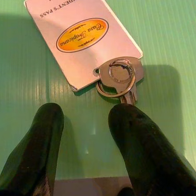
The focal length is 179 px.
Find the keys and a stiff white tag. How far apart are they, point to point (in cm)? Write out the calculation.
Keys: at (120, 79), depth ≈ 10.5 cm
Stiff white tag: at (79, 35), depth ≈ 12.3 cm
Offset across the image ≈ 4.1 cm
Depth offset = 12.3 − 10.5 = 1.8 cm
Straight-line distance = √(offset across the image² + depth offset²) = √(4.1² + 1.8²) = 4.5 cm
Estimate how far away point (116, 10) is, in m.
0.130
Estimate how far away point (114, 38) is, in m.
0.118
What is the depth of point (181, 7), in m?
0.124
